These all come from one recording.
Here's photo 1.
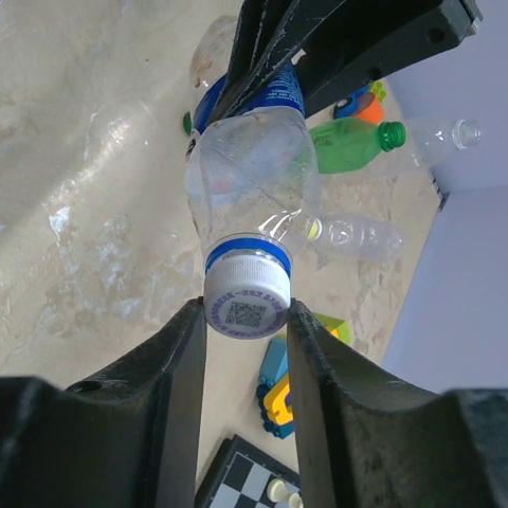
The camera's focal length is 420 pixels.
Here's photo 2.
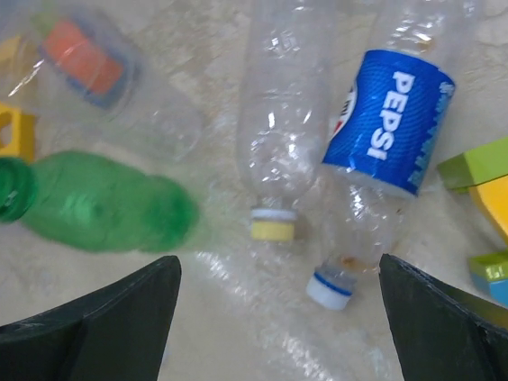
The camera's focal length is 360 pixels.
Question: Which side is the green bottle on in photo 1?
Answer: right

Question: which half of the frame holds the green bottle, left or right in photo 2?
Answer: left

